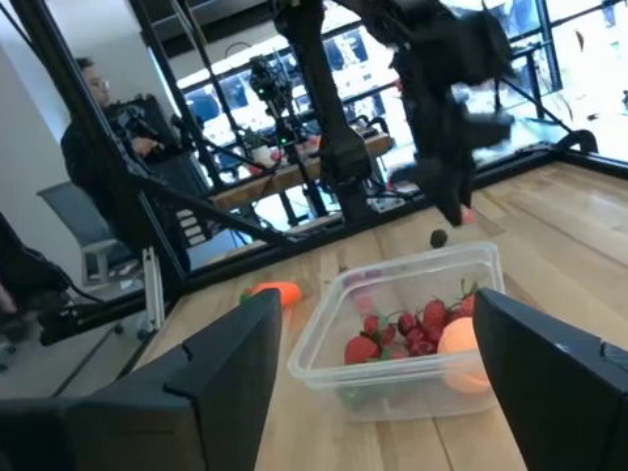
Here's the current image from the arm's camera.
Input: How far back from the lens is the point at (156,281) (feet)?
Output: 2.5
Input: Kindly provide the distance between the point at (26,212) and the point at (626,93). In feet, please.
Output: 16.6
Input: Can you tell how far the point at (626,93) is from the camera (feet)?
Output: 11.5
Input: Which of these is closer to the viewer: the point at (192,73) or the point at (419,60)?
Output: point at (419,60)
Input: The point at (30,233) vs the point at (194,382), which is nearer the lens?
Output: point at (194,382)
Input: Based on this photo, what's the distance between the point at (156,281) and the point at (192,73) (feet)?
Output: 12.9
